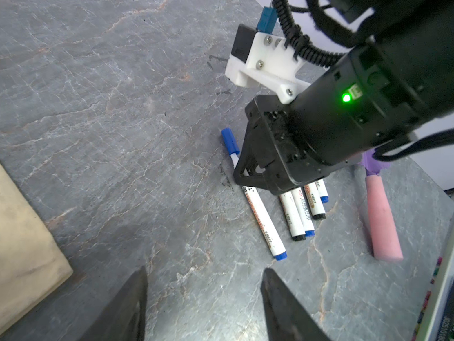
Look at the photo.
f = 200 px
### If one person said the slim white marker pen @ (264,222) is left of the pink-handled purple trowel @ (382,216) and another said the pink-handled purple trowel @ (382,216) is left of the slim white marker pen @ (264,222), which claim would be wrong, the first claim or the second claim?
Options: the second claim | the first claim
the second claim

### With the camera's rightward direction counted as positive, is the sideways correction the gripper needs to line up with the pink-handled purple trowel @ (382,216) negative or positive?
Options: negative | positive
positive

